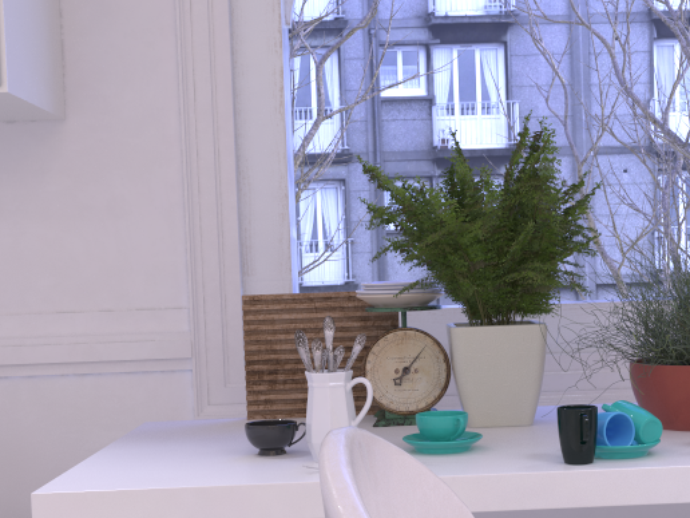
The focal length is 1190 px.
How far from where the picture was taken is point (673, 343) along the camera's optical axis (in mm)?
1863

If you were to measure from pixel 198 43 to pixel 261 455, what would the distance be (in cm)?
110

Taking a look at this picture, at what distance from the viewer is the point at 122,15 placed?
2.58 metres

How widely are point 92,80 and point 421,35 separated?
11.6 ft

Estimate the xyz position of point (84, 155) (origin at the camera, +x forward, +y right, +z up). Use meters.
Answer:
(2.58, -0.55, 0.22)

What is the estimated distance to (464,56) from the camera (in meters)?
5.90

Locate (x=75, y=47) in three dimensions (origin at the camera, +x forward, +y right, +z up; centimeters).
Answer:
(259, -57, 44)

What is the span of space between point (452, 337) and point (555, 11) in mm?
4232

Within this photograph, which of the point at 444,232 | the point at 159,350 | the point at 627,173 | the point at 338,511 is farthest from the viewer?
the point at 627,173

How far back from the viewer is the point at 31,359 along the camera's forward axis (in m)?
2.56

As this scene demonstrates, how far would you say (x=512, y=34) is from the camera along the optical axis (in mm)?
5890

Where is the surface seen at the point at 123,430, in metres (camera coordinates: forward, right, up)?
(2.57, -0.47, -0.37)

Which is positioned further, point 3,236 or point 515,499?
point 3,236

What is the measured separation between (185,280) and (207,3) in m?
0.59

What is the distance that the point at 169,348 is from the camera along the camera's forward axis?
2550 millimetres

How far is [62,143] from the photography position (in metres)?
2.59

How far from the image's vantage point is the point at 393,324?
224cm

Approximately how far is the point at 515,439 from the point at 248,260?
95cm

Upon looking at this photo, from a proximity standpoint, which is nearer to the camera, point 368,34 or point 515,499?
point 515,499

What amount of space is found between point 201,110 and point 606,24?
3.77 meters

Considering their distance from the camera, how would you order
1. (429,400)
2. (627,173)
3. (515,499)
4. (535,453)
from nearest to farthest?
(515,499), (535,453), (429,400), (627,173)

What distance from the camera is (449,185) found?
199 cm

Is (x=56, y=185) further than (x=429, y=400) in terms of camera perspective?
Yes
